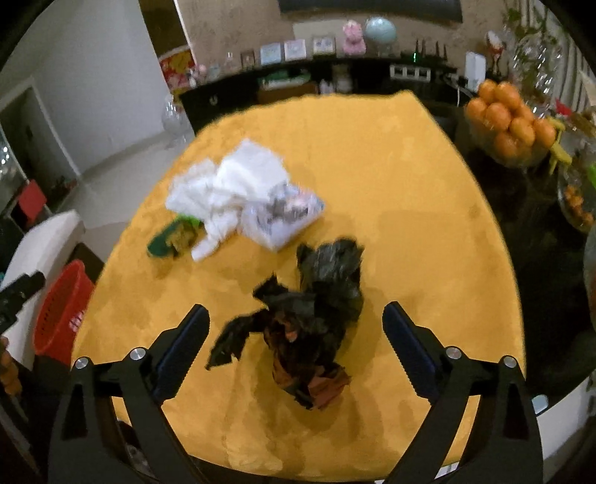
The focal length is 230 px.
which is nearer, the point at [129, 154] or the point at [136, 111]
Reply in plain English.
Looks like the point at [136, 111].
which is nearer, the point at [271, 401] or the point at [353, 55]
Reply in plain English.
Looks like the point at [271, 401].
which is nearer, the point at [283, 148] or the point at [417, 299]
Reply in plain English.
Looks like the point at [417, 299].
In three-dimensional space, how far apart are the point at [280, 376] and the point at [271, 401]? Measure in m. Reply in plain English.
About 0.04 metres, straight-line.
